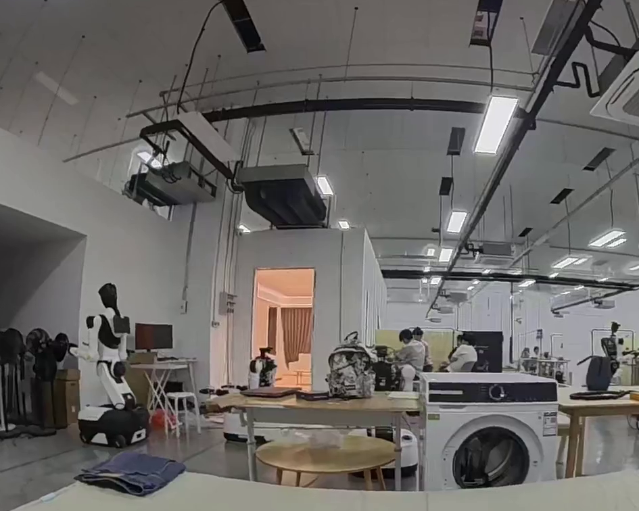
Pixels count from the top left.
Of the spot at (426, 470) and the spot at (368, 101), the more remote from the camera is the spot at (368, 101).
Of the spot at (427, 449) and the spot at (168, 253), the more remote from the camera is the spot at (168, 253).
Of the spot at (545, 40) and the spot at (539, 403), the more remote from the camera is the spot at (545, 40).
